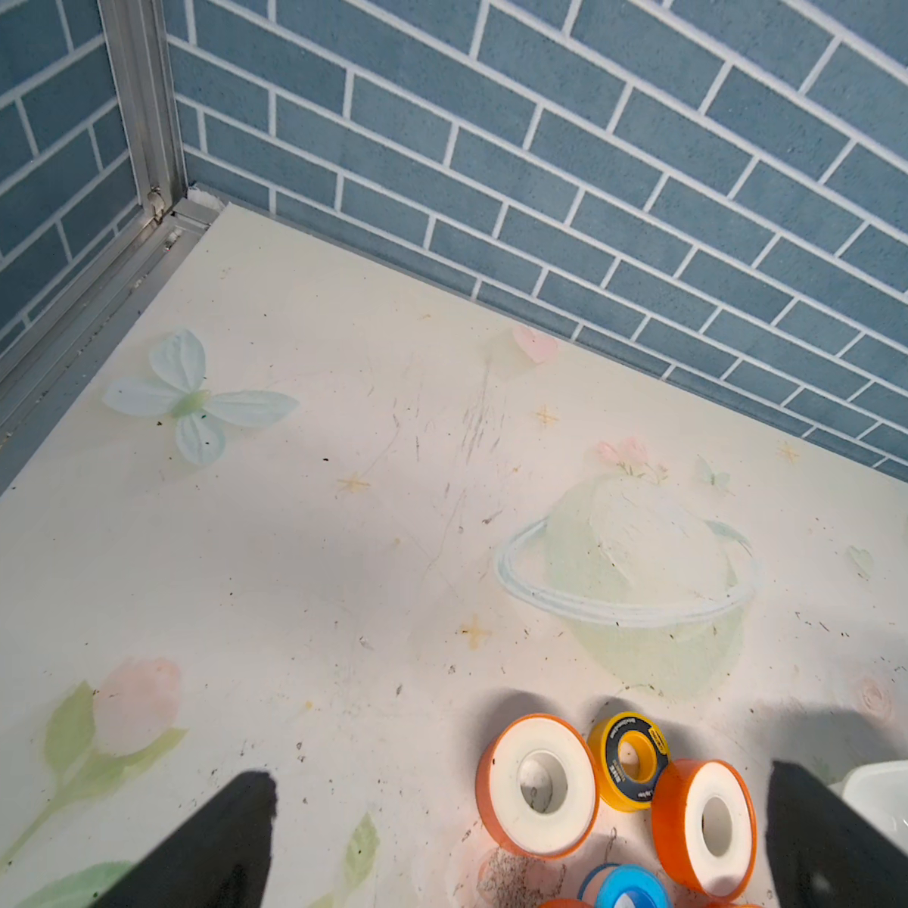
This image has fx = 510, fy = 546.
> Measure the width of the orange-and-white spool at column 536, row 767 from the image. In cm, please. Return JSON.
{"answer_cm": 7.5}
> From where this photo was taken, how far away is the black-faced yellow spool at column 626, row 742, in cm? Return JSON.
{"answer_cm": 35.7}
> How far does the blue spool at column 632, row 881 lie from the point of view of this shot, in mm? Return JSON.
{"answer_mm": 299}
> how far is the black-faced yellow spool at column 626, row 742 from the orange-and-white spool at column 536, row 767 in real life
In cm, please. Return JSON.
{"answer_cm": 7.0}
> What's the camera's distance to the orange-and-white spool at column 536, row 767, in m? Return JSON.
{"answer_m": 0.330}
